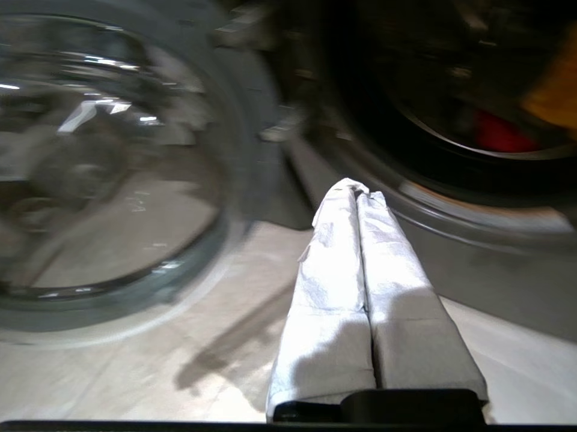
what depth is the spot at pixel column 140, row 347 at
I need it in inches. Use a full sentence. The camera sees the spot at pixel column 140, row 347 at a depth of 41 inches.
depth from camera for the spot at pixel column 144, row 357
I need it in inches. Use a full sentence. The estimated depth of the spot at pixel column 144, row 357 from the camera is 40 inches.
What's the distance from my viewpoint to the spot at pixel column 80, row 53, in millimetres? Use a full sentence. The depth of the spot at pixel column 80, row 53 is 458 millimetres.
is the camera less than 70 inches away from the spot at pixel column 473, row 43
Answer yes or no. Yes
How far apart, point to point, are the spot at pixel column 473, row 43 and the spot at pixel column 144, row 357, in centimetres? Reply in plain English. Straight-line distance, the spot at pixel column 473, row 43 to the spot at pixel column 144, row 357: 106 centimetres.
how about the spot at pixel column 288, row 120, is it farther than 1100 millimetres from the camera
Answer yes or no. No
